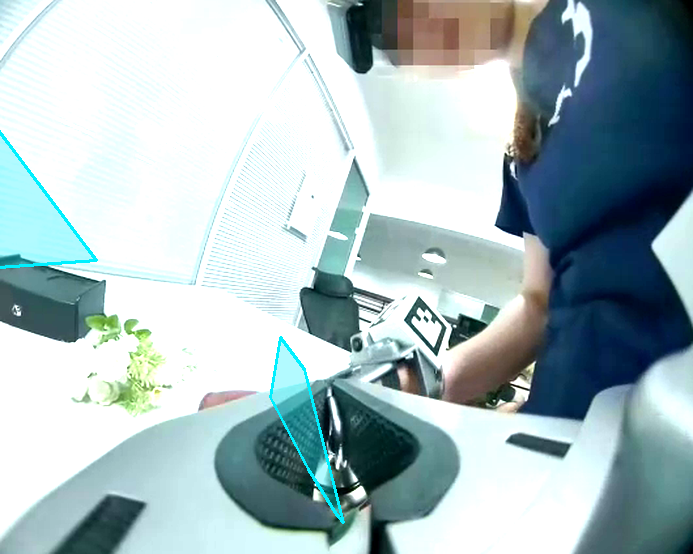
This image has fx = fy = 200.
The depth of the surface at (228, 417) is 0.2 ft.
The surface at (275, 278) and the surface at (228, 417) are 4.7 ft apart.
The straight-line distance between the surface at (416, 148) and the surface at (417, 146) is 0.1 ft.
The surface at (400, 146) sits 9.6 ft from the camera.
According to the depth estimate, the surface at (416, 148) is 9.4 ft from the camera.
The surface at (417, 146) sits 9.3 ft from the camera.
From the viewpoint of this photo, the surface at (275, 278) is 4.6 ft away.
